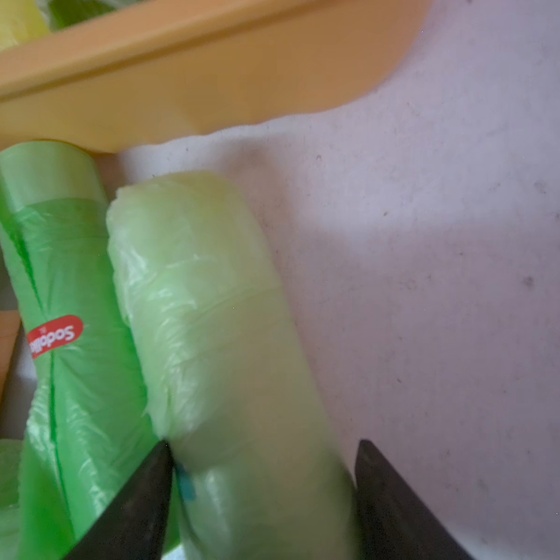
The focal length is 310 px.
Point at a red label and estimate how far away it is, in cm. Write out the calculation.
Position in the image: (57, 333)
Edge pixels: (29, 345), (82, 322)
Apparent size = sqrt((82 - 29)^2 + (345 - 322)^2) = 58 px
Physical size: about 2.1 cm
Depth = focal length * physical size / apparent size = 310 * 2.1 / 58 = 11.2 cm
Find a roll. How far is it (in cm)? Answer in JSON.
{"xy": [238, 415], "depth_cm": 8.6}
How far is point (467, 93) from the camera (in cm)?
11.7
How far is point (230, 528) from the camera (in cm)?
7.9
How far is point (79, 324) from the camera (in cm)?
11.1
